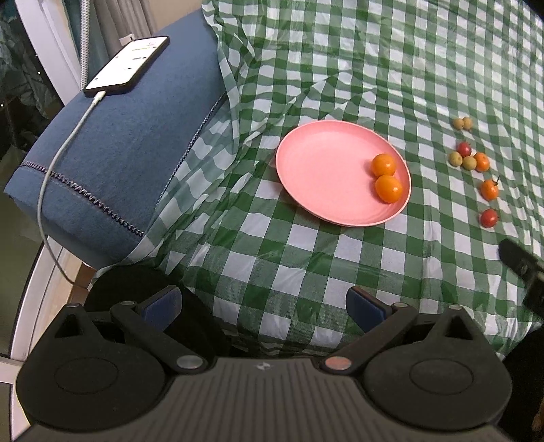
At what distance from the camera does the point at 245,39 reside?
1.370ft

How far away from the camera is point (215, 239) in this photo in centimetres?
29.9

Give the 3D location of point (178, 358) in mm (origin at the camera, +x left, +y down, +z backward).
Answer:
(24, 36, -60)

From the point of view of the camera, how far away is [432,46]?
1.273 feet

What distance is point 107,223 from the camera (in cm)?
21.0

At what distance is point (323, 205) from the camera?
32.0cm

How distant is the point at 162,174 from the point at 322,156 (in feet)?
0.746

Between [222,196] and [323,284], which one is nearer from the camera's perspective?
[323,284]

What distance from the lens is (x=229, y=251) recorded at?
0.971 feet

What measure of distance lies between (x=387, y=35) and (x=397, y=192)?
1.413 ft

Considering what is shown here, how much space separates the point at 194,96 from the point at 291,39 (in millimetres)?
319

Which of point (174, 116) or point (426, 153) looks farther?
point (426, 153)

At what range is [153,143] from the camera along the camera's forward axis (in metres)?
0.262

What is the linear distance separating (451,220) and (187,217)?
14.69 inches

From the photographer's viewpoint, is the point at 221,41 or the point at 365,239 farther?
the point at 221,41

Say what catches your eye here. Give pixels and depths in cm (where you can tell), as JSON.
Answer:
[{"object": "pink plate", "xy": [323, 177], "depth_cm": 34.3}, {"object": "phone", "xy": [128, 65], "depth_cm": 24.8}, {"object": "white charging cable", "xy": [52, 164]}, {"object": "stem", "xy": [497, 181]}, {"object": "blue cushion", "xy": [112, 143], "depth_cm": 21.8}, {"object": "cloth", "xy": [374, 61], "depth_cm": 45.6}]

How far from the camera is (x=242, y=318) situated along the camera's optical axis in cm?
27.1

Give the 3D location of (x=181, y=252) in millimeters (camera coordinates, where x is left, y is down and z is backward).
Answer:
(97, 29, -283)
